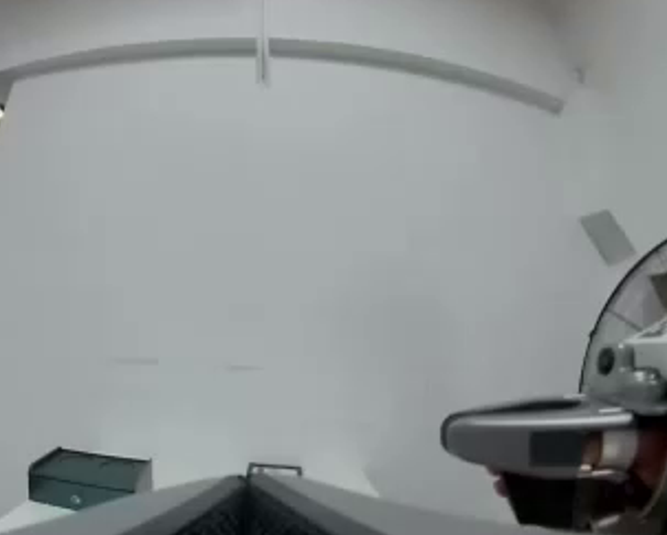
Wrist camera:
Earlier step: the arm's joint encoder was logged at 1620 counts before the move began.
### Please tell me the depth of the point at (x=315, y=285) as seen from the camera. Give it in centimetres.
96.4 centimetres

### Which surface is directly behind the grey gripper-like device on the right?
A plain white wall

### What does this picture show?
A wide-angle view of a mostly bare pale wall, with a dark green box at the lower left and a grey mechanical device at the right.

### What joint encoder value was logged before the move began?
The joint encoder was logged at 1620 counts.

